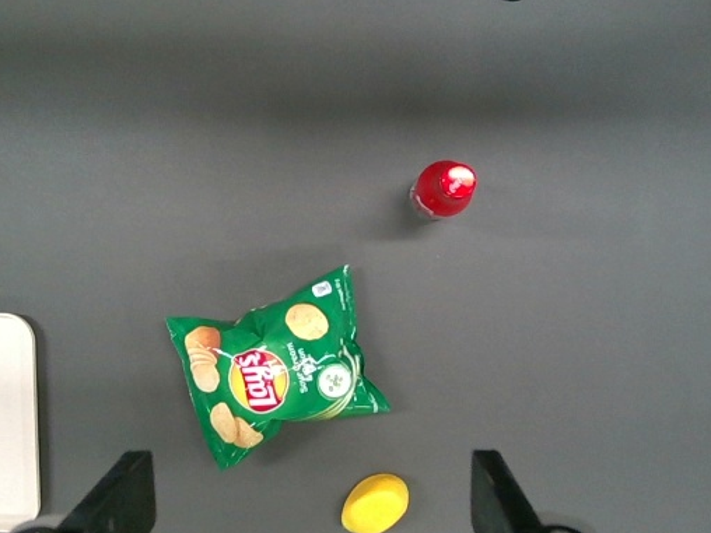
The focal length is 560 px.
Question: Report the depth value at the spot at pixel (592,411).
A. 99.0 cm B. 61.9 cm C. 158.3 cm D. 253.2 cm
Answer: B

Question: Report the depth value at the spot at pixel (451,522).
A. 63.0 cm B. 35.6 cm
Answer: A

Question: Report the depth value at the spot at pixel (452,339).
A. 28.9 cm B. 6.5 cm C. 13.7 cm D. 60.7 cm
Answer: D

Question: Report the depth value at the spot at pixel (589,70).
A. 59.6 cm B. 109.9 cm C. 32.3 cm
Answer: A

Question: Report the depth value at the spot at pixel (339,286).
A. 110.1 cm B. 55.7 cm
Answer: B

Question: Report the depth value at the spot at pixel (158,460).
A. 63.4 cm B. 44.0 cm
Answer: A

